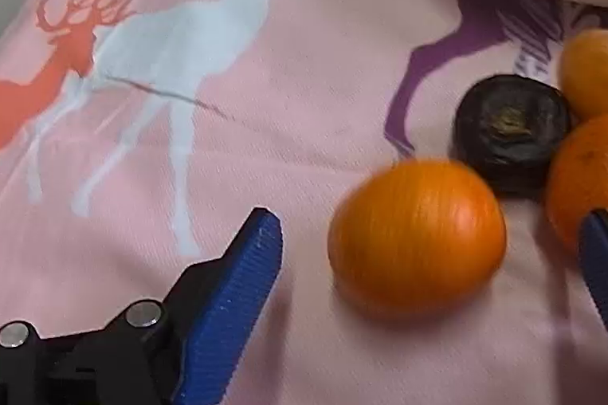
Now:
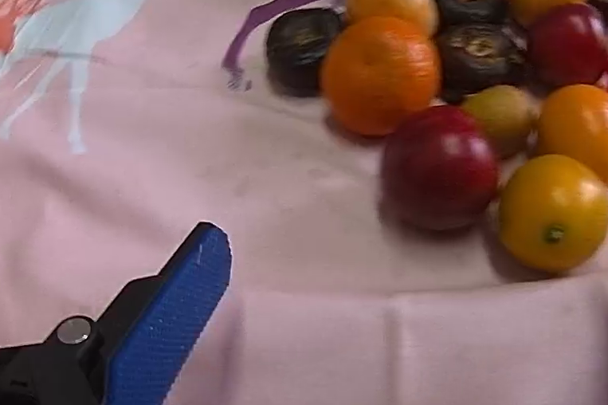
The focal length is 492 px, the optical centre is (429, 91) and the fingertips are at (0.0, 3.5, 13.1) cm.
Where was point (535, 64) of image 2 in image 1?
out of view
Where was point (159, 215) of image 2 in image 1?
[319, 373]
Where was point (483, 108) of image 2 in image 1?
out of view
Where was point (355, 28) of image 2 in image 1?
[602, 125]
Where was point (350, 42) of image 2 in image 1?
[605, 148]
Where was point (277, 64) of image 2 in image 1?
[465, 146]
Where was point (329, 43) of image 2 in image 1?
[556, 138]
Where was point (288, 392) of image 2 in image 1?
out of view
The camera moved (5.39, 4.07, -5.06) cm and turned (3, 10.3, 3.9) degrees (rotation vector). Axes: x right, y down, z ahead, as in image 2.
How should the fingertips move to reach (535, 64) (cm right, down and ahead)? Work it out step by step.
Same point in image 1: out of view, so can't triangulate
Depth ≈ 20.5 cm
Right of the camera = (x - centre x) · depth / focal length = (535 - 429) · 20.5 / 492 = 4.4 cm
Down from the camera = (y - centre y) · depth / focal length = (64 - 91) · 20.5 / 492 = -1.1 cm
From the fingertips = (right, down, depth) - fingertips = (4.4, -1.1, 20.5) - (0.0, 3.5, 13.1) = (4.4, -4.6, 7.4) cm
If I closed now, would that point be between the fingertips? no
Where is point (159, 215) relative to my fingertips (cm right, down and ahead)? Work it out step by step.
Same point in image 1: (319, 373)
Lens distortion: significant, but it mostly cancels in the depth
Without the rotation = (319, 373) rotated by (-3, -10.3, -3.9) degrees = (238, 437)
Disparity in y = 437 - 215 = 222 px
Pixels from centre = 437 - 91 = 346 px
Depth = (focal length · move down - pixels from centre · move ahead) / disparity = (492 · 4.07 - 346 · (-5.06)) / 222 = (2002.44 - (-1750.76)) / 222 = 3753.2 / 222 = 16.9 cm
Right of the camera ≈ -10.6 cm
Down from the camera ≈ 4.9 cm
From the fingertips = (right, down, depth) - fingertips = (-10.6, 4.9, 16.9) - (0.0, 3.5, 13.1) = (-10.6, 1.4, 3.8) cm
If I closed now, would that point be between the fingertips? no
